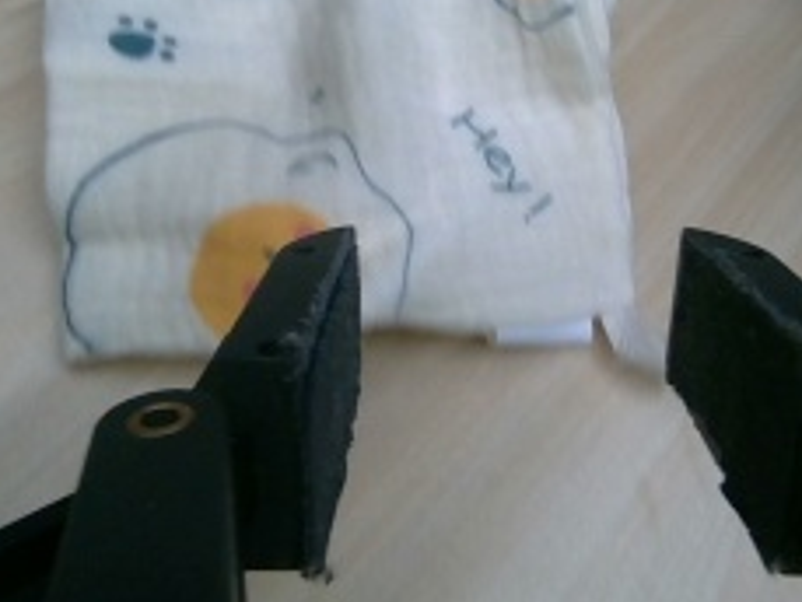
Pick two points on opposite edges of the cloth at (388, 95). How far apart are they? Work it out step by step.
Physical size ~ 14.1 cm
Opposite edges: (49, 120), (608, 79)
Size in pixels = sqrt((608 - 49)**2 + (120 - 79)**2) = 561 px
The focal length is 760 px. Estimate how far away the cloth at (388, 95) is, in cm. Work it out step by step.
Depth = focal length * physical size / size in pixels = 760 * 14.1 / 561 = 19.1 cm
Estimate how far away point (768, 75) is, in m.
0.27
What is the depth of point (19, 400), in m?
0.16
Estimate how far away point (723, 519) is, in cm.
18.8
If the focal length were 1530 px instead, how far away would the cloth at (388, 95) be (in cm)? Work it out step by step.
Depth = focal length * physical size / size in pixels = 1530 * 14.1 / 561 = 38.5 cm
